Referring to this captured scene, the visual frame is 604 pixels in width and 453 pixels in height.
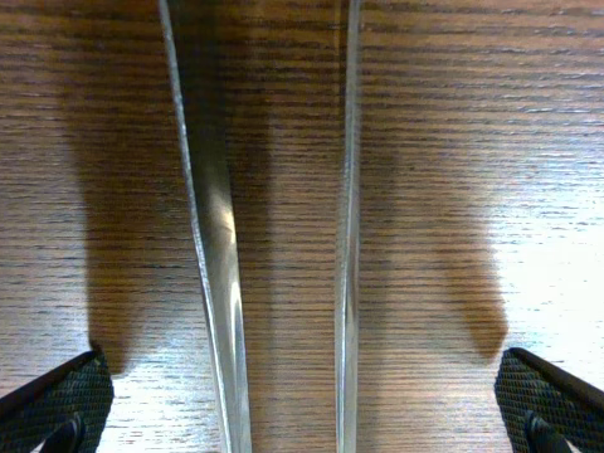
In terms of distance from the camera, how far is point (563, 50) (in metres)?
0.063

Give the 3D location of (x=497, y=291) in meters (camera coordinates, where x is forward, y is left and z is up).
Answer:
(0.088, -0.043, -0.014)

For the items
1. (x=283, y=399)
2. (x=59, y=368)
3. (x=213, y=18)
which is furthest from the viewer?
(x=283, y=399)

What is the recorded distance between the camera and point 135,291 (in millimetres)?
87

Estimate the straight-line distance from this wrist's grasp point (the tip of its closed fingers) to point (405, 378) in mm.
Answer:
27

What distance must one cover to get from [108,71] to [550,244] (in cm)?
8.8

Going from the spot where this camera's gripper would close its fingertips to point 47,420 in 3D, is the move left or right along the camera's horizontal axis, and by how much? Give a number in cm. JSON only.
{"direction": "left", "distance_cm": 4.6}

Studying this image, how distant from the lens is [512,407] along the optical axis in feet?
0.290

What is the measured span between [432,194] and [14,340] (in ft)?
0.323

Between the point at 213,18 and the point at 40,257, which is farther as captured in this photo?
the point at 40,257

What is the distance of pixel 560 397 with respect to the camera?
0.072 m

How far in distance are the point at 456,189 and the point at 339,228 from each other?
0.90 inches

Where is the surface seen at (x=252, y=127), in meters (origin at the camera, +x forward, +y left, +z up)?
(0.069, 0.008, 0.017)

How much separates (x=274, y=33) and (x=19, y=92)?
4.3 centimetres

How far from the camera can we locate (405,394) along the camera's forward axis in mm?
105

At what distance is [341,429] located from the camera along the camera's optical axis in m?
0.112

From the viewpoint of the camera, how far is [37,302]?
8.9cm

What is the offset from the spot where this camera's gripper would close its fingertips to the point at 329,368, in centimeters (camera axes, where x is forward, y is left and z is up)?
(0.5, -0.6, -0.1)

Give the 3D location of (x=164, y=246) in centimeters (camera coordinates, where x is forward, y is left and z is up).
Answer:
(8.1, 2.7, -0.4)

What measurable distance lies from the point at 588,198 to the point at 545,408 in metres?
0.041

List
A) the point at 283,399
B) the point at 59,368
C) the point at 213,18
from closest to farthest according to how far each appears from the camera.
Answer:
1. the point at 213,18
2. the point at 59,368
3. the point at 283,399

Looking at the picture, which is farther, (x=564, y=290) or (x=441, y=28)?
(x=564, y=290)

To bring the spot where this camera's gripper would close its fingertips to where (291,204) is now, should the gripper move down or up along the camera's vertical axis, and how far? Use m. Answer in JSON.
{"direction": "up", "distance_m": 0.038}

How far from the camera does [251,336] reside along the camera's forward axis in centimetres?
9.4

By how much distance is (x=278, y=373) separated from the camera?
100 millimetres

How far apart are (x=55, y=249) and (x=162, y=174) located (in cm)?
2.9

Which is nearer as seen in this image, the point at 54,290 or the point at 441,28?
the point at 441,28
